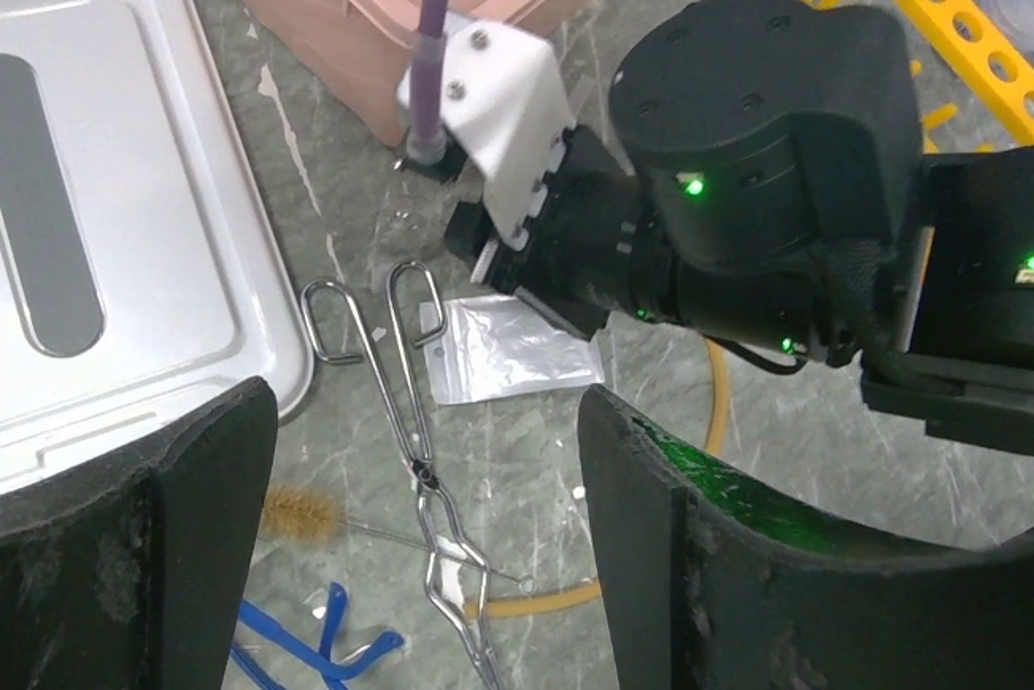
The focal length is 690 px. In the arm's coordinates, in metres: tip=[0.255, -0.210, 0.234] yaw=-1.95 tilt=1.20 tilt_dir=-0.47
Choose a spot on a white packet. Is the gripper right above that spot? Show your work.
White packet: at (499, 356)
Where the gripper would land: (345, 471)
Offset right in the picture ≈ 0.081 m
Offset up in the picture ≈ 0.064 m
Picture right, in the arm's axes = (cos(yaw), sin(yaw)) = (cos(-1.95), sin(-1.95)) = (-0.370, -0.929)
Picture up, in the arm's axes = (-sin(yaw), cos(yaw)) = (0.929, -0.370)
Move = offset right × picture right + offset up × picture up = 0.081 × (-0.370, -0.929) + 0.064 × (0.929, -0.370) = (0.029, -0.099) m
New position = tip + move = (0.255, -0.210) + (0.029, -0.099) = (0.284, -0.309) m
Distance to move = √(0.029² + (-0.099)²) = 0.103 m
Lined up (within 0.02 m)? 0.103 ≥ 0.02, so no
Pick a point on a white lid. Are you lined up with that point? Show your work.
White lid: at (42, 277)
Where the gripper would land: (345, 471)
Offset right in the picture ≈ -0.155 m
Offset up in the picture ≈ 0.088 m
Picture right, in the arm's axes = (cos(yaw), sin(yaw)) = (cos(-1.95), sin(-1.95)) = (-0.370, -0.929)
Picture up, in the arm's axes = (-sin(yaw), cos(yaw)) = (0.929, -0.370)
Move = offset right × picture right + offset up × picture up = -0.155 × (-0.370, -0.929) + 0.088 × (0.929, -0.370) = (0.139, 0.111) m
New position = tip + move = (0.255, -0.210) + (0.139, 0.111) = (0.394, -0.099) m
Distance to move = √(0.139² + 0.111²) = 0.178 m
Lined up (within 0.02 m)? 0.178 ≥ 0.02, so no
